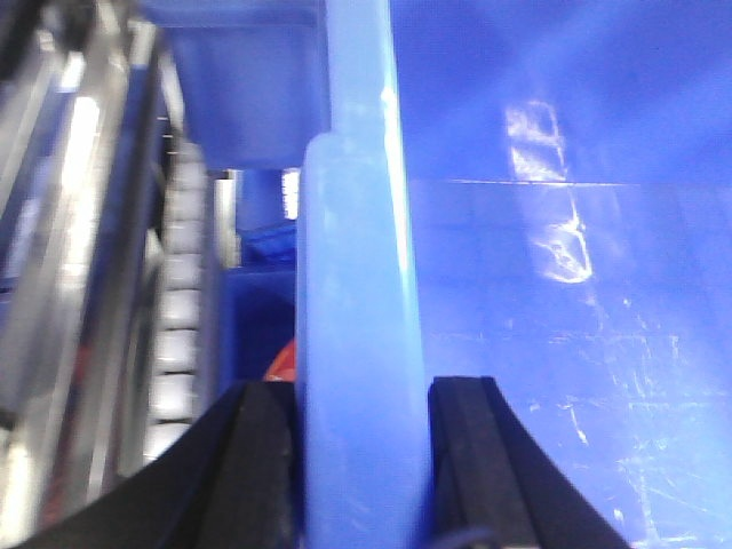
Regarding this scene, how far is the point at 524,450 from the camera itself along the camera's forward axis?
82mm

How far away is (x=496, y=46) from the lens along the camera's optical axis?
0.812 ft

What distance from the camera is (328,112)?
0.108m

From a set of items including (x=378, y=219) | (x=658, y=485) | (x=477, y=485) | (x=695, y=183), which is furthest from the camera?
(x=695, y=183)

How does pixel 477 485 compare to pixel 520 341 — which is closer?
pixel 477 485

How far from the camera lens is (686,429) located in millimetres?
278

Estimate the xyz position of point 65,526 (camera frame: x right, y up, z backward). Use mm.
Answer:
(-32, -31, -64)

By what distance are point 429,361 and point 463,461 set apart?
203 mm

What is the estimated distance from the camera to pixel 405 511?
0.086 m

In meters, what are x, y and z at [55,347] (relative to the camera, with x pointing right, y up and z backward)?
(-0.208, -0.069, -0.406)

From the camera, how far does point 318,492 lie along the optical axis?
0.087 metres

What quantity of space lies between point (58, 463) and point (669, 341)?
1.216 feet

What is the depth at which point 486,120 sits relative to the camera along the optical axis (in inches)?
11.34

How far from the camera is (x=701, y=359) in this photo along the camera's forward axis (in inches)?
11.69

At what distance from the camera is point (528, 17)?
23.6 cm

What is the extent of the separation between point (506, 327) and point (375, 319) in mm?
209

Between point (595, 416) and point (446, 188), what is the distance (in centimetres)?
13.9

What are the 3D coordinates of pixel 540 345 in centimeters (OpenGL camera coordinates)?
(9.6, -4.8, -28.8)

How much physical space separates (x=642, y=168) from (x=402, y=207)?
273mm

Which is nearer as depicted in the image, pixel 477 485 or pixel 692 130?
pixel 477 485

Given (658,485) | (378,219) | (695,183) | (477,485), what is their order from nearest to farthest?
1. (477,485)
2. (378,219)
3. (658,485)
4. (695,183)

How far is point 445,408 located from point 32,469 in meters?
0.357
